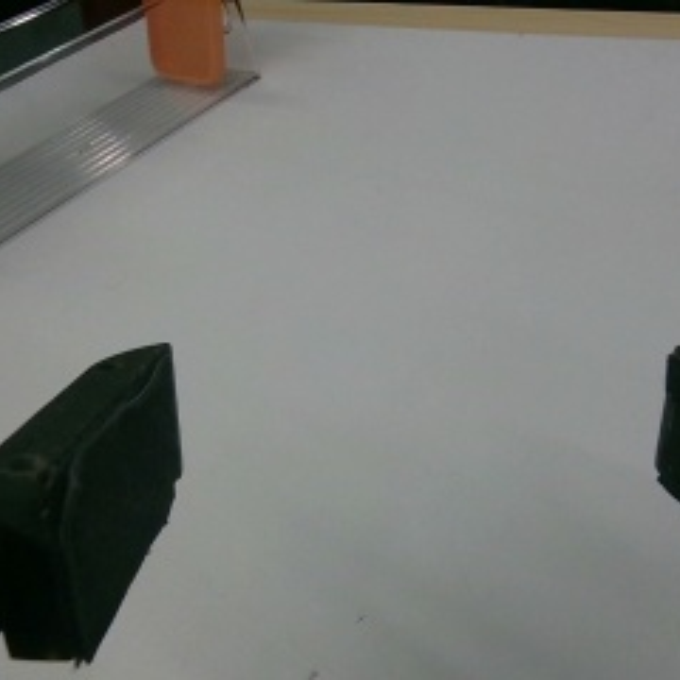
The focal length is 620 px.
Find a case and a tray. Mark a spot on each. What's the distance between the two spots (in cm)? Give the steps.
Case: pixel (188, 41), depth ≈ 41.0 cm
Tray: pixel (7, 157), depth ≈ 41.5 cm
Difference across the image ≈ 14.6 cm
Depth difference = 41.5 − 41.0 = 0.5 cm
Straight-line distance = √(difference across the image² + depth difference²) = √(14.6² + 0.5²) = 14.6 cm
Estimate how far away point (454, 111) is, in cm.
34.5
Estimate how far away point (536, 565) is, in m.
0.163
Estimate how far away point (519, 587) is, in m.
0.160
